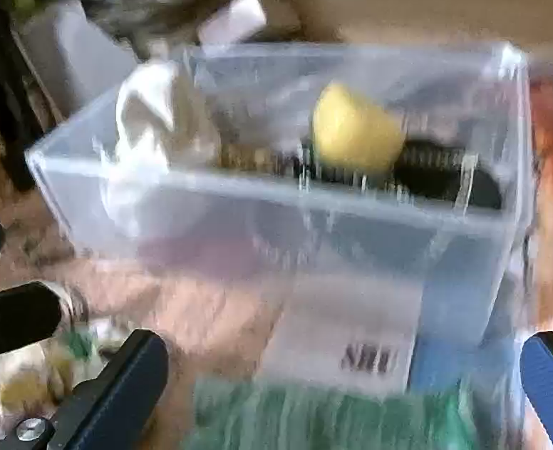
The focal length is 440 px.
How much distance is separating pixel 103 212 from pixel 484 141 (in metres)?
0.252

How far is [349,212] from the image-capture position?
147mm

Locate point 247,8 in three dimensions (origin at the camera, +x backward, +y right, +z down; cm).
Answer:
(-34.8, -3.0, -18.5)

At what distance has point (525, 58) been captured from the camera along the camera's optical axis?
0.321 metres

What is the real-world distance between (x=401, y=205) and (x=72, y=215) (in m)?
0.199

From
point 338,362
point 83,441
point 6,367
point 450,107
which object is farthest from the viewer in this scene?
point 450,107

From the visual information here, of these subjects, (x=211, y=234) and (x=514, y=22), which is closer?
(x=211, y=234)

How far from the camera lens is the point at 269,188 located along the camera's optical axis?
15.9 centimetres

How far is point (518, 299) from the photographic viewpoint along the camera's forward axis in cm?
18.0

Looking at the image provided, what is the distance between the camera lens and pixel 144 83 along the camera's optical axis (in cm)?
20.6

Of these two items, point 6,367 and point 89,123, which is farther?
point 89,123

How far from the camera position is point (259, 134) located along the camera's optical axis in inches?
13.43

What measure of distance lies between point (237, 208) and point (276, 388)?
0.229 feet

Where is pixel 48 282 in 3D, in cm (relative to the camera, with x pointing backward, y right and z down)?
(-26.2, -15.2, 3.8)

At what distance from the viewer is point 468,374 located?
15.9 cm

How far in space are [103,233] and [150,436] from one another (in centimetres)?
12.7

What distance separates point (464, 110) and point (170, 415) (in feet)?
0.938

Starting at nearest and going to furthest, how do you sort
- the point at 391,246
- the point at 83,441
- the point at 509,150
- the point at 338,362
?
the point at 83,441
the point at 391,246
the point at 338,362
the point at 509,150

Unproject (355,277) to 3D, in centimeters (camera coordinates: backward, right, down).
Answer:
(-17.2, 3.1, 2.1)

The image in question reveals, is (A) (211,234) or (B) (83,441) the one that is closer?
(B) (83,441)

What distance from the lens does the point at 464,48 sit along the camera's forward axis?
0.351 m

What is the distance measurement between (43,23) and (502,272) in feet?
1.359

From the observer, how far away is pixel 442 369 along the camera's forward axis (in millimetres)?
164
